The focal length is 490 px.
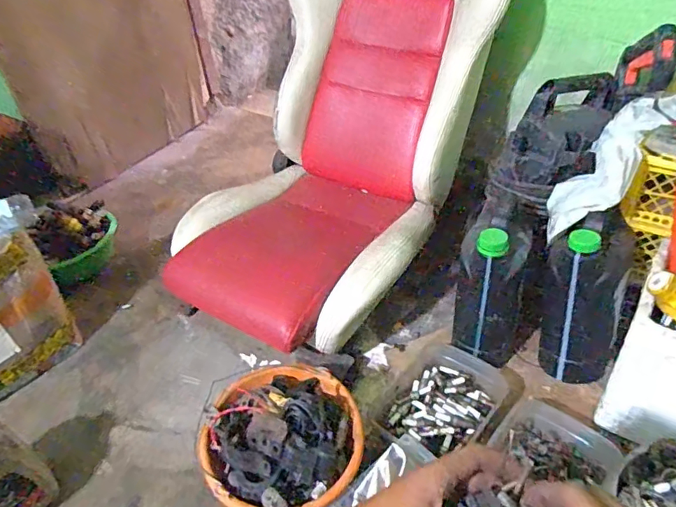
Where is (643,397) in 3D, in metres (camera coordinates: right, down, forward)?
(0.481, 0.227, 0.789)

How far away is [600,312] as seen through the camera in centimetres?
86.6

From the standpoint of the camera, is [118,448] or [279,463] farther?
[118,448]

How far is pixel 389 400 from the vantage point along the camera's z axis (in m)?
0.90

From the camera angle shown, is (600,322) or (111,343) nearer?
(600,322)

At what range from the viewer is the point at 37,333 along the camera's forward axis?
966 millimetres

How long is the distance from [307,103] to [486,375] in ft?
2.45

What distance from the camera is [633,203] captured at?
0.86 metres

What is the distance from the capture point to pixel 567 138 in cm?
91.2

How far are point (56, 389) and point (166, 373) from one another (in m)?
0.24

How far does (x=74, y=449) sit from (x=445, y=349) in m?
0.73

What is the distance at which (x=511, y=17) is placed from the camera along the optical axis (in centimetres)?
110.9

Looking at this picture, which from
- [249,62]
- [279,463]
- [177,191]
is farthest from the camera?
[249,62]

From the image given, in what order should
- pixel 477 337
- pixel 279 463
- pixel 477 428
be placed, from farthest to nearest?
1. pixel 477 337
2. pixel 477 428
3. pixel 279 463

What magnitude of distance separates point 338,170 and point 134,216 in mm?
682

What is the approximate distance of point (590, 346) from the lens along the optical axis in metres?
0.89

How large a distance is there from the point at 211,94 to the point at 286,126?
0.82m

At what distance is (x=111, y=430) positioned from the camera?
36.67 inches

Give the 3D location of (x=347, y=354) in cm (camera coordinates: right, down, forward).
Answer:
(1.9, 20.1, 97.6)

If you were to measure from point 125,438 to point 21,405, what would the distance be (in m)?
0.27

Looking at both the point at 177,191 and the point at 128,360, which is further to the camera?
the point at 177,191

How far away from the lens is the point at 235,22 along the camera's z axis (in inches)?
78.00

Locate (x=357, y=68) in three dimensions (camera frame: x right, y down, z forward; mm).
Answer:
(45, -432, 1139)
